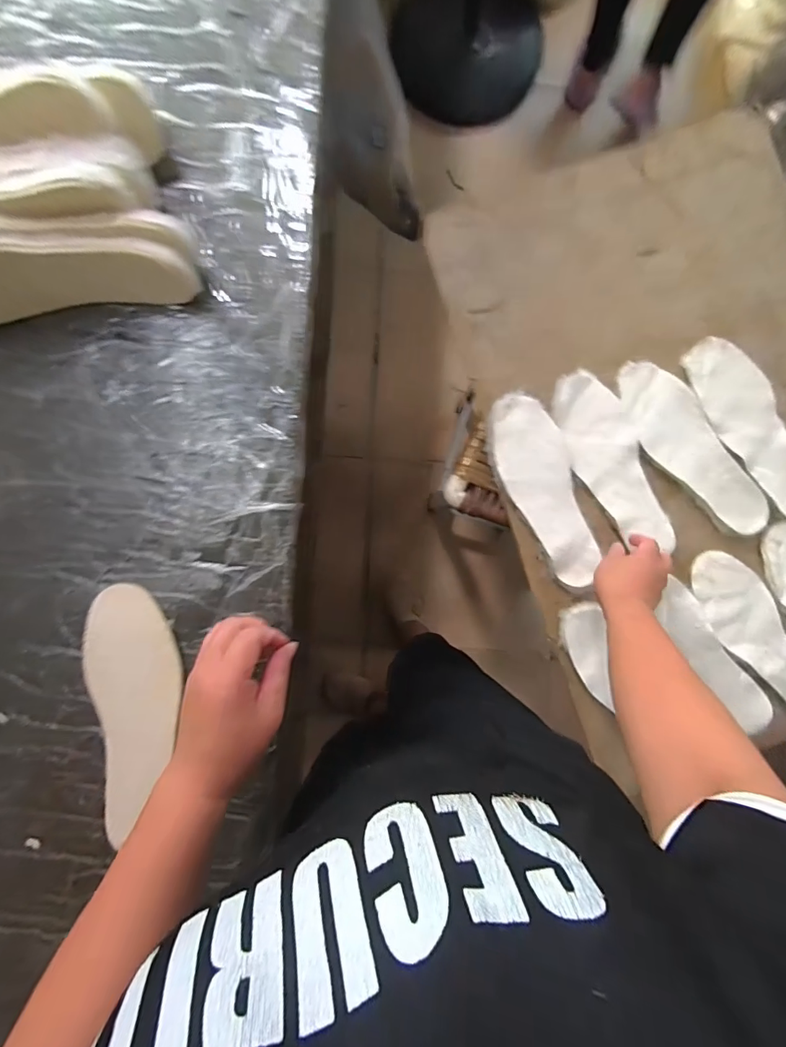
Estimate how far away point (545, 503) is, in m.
0.598
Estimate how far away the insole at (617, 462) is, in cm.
59.2
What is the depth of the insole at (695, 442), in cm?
59.8
